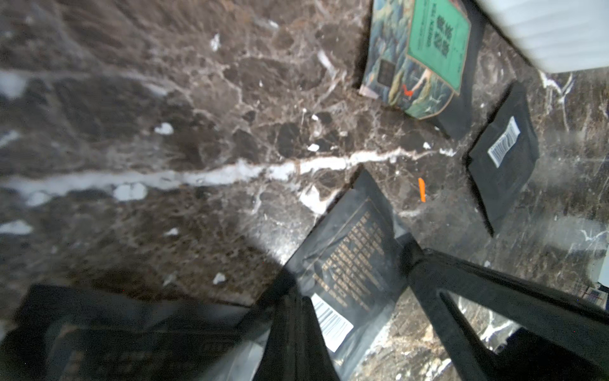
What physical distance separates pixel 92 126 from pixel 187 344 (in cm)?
7.4

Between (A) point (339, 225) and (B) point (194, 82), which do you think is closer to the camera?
(B) point (194, 82)

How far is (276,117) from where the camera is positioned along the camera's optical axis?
82mm

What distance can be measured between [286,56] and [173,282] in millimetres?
87

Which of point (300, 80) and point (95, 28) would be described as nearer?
point (95, 28)

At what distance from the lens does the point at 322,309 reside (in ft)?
0.34

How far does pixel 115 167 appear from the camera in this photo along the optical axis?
0.06m

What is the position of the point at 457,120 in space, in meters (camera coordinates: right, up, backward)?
(0.092, 0.035, -0.124)

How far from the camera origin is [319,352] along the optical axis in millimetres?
65

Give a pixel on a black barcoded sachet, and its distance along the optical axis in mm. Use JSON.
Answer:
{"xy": [349, 270], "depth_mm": 108}

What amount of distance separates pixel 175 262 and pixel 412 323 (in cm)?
15.3

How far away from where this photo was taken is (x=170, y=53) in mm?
65

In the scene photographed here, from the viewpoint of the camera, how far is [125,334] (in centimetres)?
7.0

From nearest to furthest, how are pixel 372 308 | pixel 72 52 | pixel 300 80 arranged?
1. pixel 72 52
2. pixel 300 80
3. pixel 372 308

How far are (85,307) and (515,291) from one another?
147 millimetres

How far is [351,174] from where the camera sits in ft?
0.34

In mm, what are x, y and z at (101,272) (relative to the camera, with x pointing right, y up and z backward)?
(-61, -25, -65)

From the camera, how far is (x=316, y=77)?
8.7 centimetres
